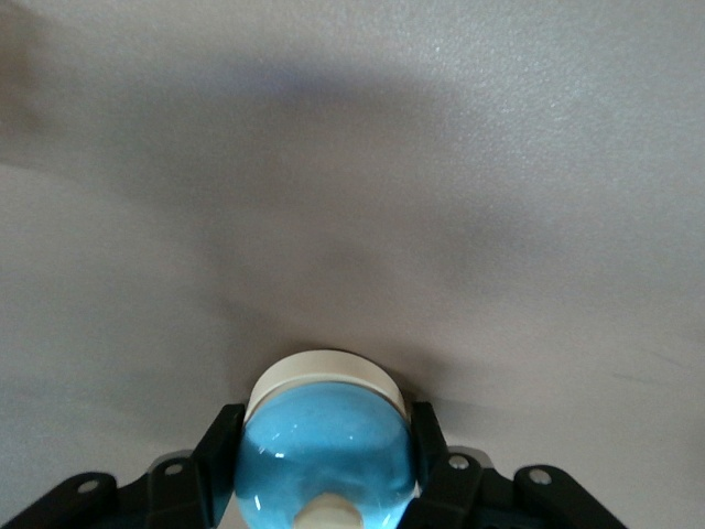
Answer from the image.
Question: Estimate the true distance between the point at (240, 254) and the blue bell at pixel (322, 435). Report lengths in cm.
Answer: 6.0 centimeters.

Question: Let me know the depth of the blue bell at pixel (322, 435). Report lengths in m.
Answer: 0.122 meters.

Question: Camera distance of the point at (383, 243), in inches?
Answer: 5.2 inches.

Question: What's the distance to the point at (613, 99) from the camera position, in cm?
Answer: 11.6 centimeters.

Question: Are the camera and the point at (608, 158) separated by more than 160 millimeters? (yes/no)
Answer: No.

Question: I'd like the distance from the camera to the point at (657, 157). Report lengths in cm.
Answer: 12.1 centimeters.

